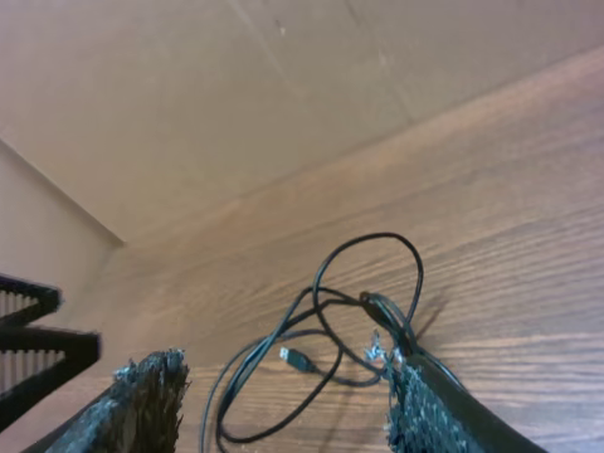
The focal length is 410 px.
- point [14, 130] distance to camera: 85.9 cm
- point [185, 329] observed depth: 63.1 cm
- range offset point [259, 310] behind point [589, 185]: 17.1 cm
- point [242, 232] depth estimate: 72.6 cm
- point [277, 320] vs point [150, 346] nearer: point [277, 320]
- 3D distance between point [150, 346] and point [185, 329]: 8.3 cm
